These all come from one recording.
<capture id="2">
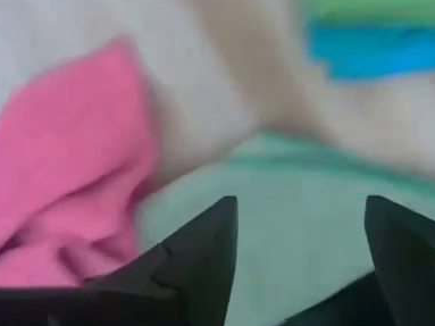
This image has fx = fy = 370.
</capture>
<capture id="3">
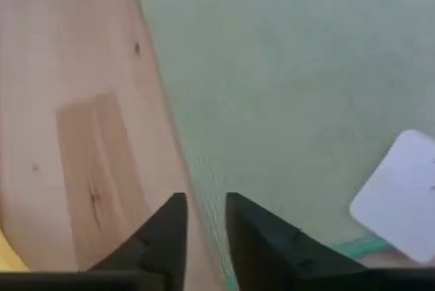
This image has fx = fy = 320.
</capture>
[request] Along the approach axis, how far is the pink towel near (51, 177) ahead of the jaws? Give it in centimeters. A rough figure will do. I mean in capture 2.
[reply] 10 centimetres
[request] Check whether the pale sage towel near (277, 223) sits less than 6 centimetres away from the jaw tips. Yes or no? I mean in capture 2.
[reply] no
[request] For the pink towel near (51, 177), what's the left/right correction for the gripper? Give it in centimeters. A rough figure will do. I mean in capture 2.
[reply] left by 14 centimetres
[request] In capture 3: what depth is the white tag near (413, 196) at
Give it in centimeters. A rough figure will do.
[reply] 15 centimetres
